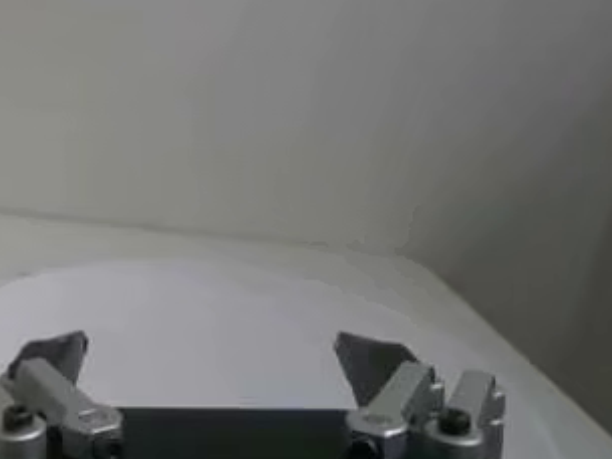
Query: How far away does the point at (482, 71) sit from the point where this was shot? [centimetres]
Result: approx. 68.7 cm
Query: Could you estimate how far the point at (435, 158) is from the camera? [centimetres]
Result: approx. 70.6 cm
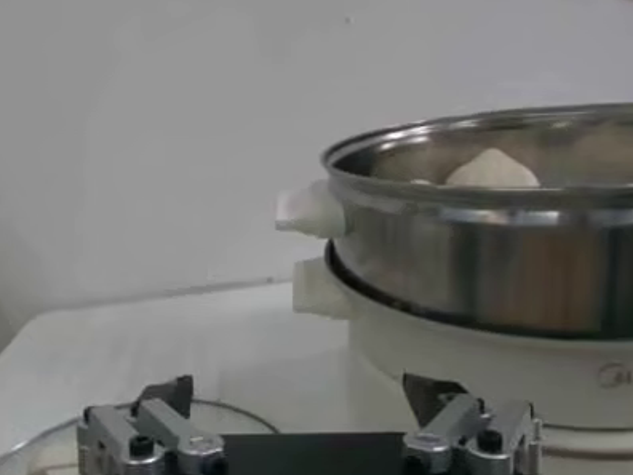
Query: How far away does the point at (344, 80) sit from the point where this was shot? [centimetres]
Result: approx. 67.1 cm
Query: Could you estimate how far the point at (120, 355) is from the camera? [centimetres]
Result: approx. 57.0 cm
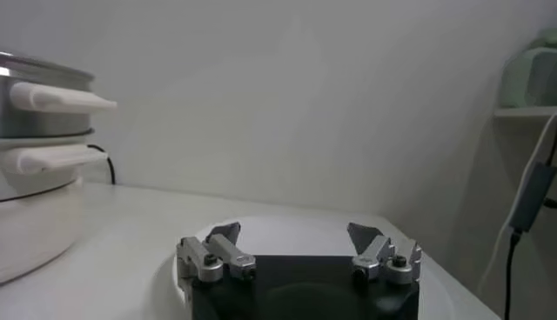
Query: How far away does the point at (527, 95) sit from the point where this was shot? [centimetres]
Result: approx. 63.4 cm
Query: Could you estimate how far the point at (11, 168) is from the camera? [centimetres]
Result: approx. 25.9 cm
